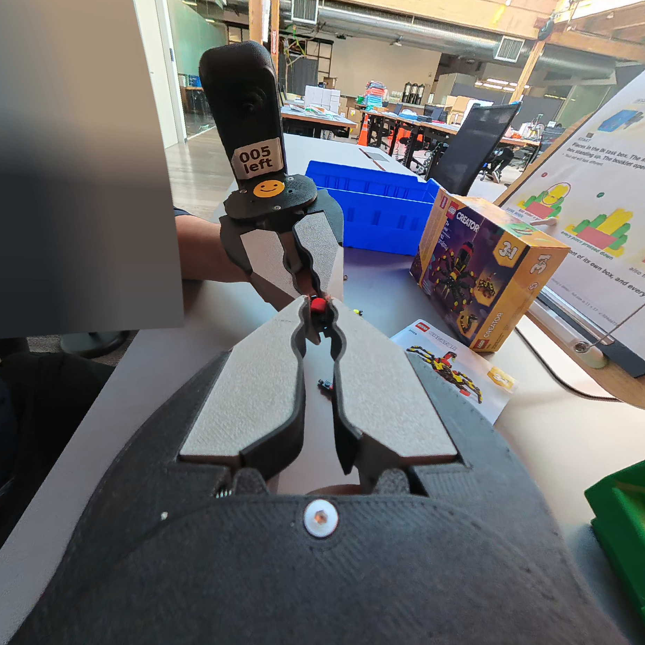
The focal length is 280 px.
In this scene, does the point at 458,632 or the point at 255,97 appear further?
the point at 255,97

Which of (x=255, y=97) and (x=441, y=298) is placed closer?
(x=255, y=97)

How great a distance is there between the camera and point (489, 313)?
31.4 centimetres

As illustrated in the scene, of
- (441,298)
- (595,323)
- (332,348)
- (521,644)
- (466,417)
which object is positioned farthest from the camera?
(441,298)

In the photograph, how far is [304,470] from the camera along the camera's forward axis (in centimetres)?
21.5

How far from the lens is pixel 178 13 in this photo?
14.282 feet

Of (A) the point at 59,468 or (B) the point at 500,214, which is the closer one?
(A) the point at 59,468

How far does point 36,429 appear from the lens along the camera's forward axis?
0.343 m

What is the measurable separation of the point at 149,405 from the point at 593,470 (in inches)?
15.48

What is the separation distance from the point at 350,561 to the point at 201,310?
0.340 meters

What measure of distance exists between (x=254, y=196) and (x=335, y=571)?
0.768 feet

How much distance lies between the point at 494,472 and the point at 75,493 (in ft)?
0.818

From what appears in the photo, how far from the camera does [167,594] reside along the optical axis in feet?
0.133

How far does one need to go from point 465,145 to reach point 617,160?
1.458 m

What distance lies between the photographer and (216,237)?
1.102 ft

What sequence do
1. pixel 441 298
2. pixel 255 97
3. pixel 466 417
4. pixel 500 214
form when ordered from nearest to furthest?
pixel 466 417 < pixel 255 97 < pixel 500 214 < pixel 441 298

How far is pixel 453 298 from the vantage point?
14.71 inches

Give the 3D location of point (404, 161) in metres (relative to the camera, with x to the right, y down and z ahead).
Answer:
(1.258, -2.482, 4.373)

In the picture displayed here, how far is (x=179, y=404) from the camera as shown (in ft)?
0.248

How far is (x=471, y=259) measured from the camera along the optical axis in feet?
1.116

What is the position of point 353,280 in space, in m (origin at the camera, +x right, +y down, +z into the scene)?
(0.049, -0.066, 0.449)

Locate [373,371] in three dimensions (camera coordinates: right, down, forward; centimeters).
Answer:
(1.6, 1.5, 8.8)

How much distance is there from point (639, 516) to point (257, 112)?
35.3cm
